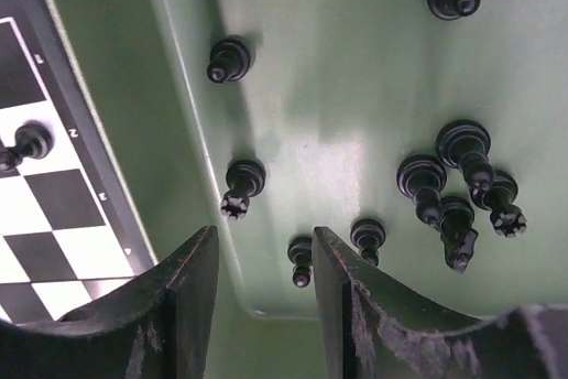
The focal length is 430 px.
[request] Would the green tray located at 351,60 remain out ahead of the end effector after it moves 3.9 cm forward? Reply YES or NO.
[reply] YES
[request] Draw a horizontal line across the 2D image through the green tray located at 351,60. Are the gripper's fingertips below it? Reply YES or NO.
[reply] YES
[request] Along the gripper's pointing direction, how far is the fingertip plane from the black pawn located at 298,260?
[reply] 2.2 cm
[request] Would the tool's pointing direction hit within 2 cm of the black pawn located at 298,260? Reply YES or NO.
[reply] NO
